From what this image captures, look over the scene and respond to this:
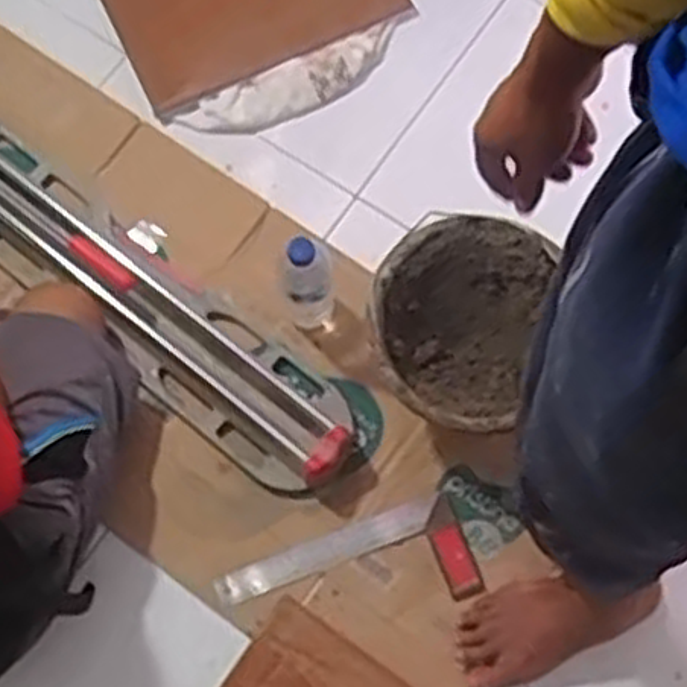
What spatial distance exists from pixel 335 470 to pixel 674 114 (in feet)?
2.813

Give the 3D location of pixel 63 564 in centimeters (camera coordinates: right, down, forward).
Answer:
(-29.7, 23.3, 110.9)

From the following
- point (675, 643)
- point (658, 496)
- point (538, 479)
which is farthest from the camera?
point (675, 643)

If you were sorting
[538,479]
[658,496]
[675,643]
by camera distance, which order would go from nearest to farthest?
[658,496] → [538,479] → [675,643]

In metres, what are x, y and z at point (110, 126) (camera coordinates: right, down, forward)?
(-0.326, -0.302, 1.437)

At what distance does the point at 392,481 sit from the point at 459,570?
0.132m

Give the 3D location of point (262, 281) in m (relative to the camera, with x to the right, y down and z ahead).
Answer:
(-0.107, -0.081, 1.366)

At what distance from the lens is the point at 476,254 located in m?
1.215

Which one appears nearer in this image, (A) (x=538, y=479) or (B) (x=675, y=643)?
(A) (x=538, y=479)

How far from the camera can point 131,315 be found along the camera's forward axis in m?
1.327

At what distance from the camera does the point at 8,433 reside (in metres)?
0.992

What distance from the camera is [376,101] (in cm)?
145.2

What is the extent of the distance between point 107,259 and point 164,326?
119mm

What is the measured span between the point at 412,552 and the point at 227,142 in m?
0.599

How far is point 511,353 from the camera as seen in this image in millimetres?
1259

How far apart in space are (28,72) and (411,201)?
58.3cm

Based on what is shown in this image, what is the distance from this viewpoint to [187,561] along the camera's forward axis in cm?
126.6

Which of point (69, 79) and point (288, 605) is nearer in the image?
point (288, 605)

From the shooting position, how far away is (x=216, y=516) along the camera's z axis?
4.217 ft

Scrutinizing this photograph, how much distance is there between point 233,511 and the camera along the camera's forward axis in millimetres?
1287

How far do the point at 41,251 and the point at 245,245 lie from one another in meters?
0.269

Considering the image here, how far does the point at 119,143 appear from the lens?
4.682ft

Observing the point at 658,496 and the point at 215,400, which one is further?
the point at 215,400
